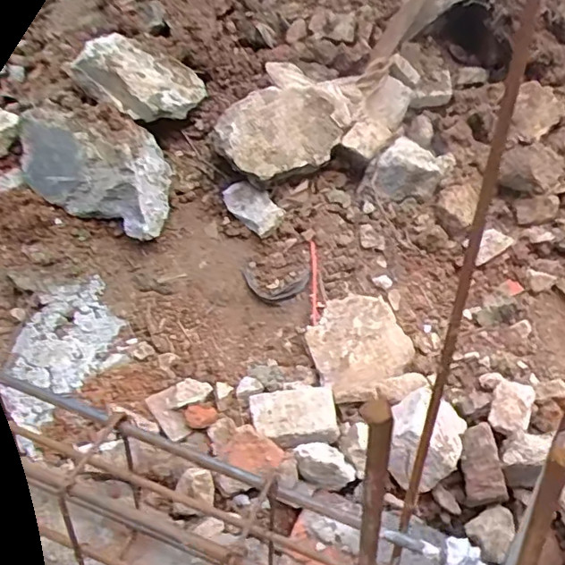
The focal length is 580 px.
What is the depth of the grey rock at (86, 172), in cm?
90.6
